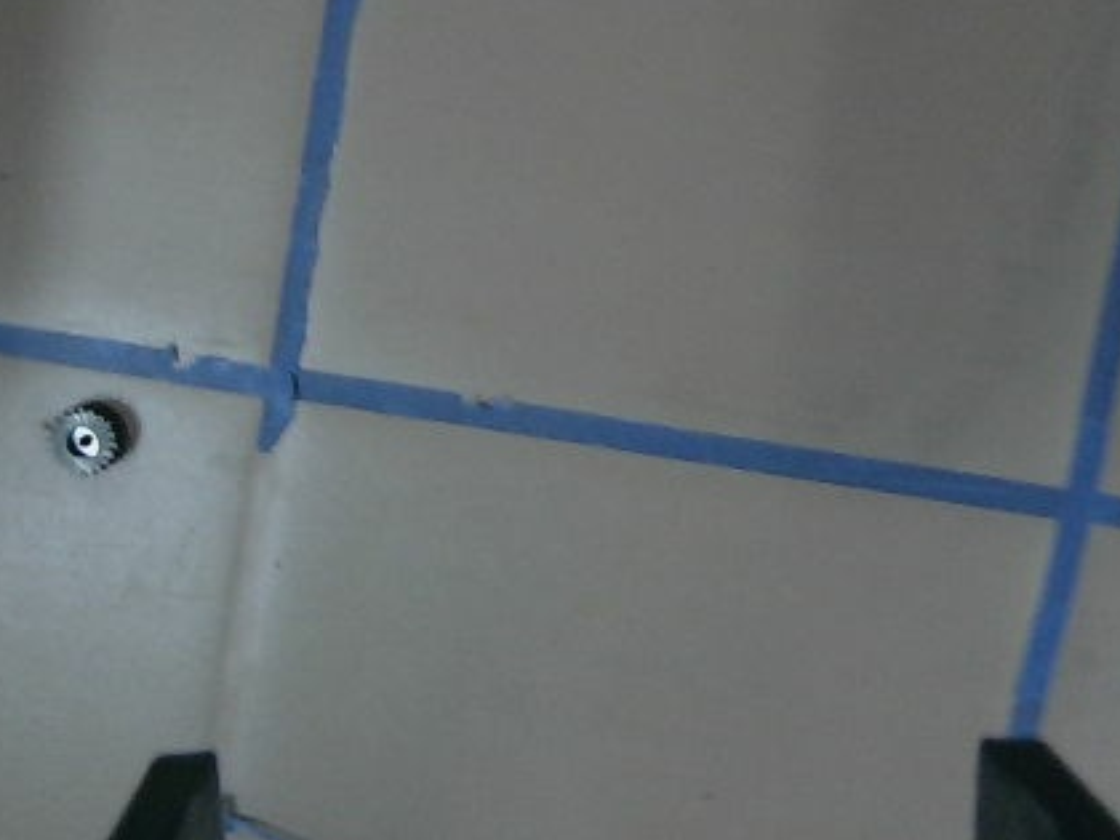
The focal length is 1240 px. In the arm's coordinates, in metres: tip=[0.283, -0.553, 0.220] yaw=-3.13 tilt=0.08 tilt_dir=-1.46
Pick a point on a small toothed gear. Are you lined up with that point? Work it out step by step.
Small toothed gear: pixel (94, 436)
Where the gripper would land: (546, 494)
Offset right in the image: about -0.139 m
Offset up in the image: about 0.021 m
Image right, in the arm's axes = (cos(yaw), sin(yaw)) = (cos(-3.13), sin(-3.13)) = (-1.000, -0.012)
Image up, in the arm's axes = (-sin(yaw), cos(yaw)) = (0.012, -1.000)
Move = offset right * image right + offset up * image up = -0.139 * (-1.000, -0.012) + 0.021 * (0.012, -1.000) = (0.139, -0.019) m
Goal = tip + move = (0.283, -0.553) + (0.139, -0.019) = (0.422, -0.572) m
Length of the move = sqrt(0.139^2 + (-0.019)^2) = 0.140 m
Lined up (within 0.02 m)? 0.140 >= 0.02, so no
